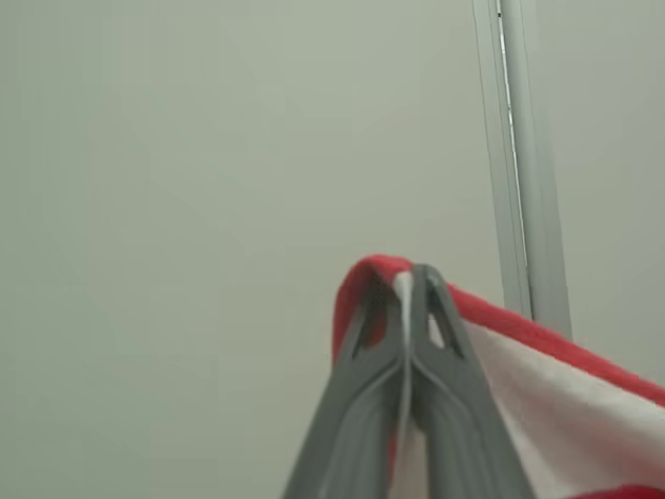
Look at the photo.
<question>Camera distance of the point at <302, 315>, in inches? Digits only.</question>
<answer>19.9</answer>
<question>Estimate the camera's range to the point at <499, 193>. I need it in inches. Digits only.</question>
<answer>20.9</answer>
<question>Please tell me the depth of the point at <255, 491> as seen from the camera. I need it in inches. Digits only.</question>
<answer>18.9</answer>
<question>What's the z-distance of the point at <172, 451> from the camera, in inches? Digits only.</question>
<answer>19.0</answer>
